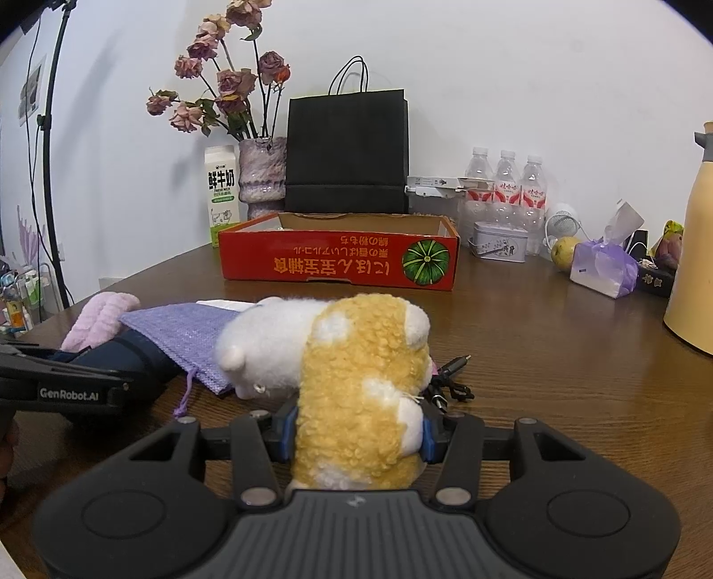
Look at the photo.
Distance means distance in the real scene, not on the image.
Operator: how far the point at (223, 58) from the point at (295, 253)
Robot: 29.2 inches
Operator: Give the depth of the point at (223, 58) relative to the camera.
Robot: 25.4 inches
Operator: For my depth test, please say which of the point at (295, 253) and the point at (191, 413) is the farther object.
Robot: the point at (295, 253)
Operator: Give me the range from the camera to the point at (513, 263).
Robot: 22.6 inches
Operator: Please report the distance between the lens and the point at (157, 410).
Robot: 7.7 inches
